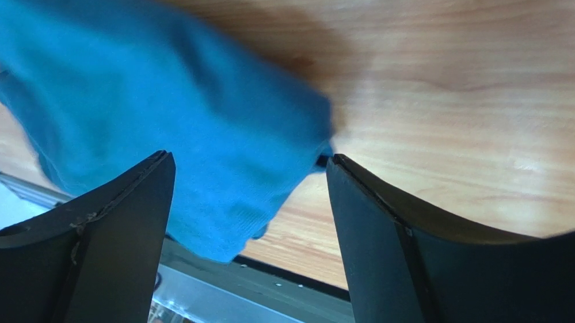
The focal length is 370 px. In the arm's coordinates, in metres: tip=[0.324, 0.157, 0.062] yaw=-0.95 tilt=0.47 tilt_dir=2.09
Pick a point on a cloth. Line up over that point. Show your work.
Cloth: at (125, 83)
Going straight down, the gripper lands at: (276, 112)
Error right in the image ≈ -0.079 m
Error up in the image ≈ -0.005 m, after correcting for the viewing angle (in raw pixels, the point is above the landing spot)
Image right, in the arm's axes = (cos(yaw), sin(yaw)) = (cos(-0.95), sin(-0.95)) = (0.582, -0.813)
Image up, in the arm's axes = (-sin(yaw), cos(yaw)) = (0.813, 0.582)
Move = error right × image right + error up × image up = -0.079 × (0.582, -0.813) + (-0.005) × (0.813, 0.582) = (-0.050, 0.061) m
Goal = tip + move = (0.324, 0.157) + (-0.050, 0.061) = (0.274, 0.218) m
Length of the move = √((-0.050)² + 0.061²) = 0.079 m
Lined up before the move (within 0.02 m)? 0.079 ≥ 0.02, so no
